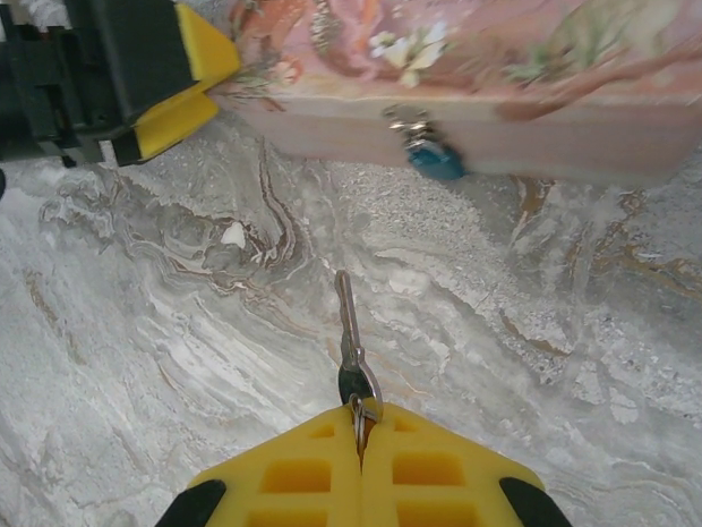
depth of the teal-blue padlock near [434, 160]
I need it in millimetres.
=> approx. 229 mm
The pink picture box near [478, 58] is how far from the camera? I need it in millimetres.
=> approx. 179 mm
Say which is more distant from the camera: point [469, 285] or point [510, 110].
=> point [469, 285]
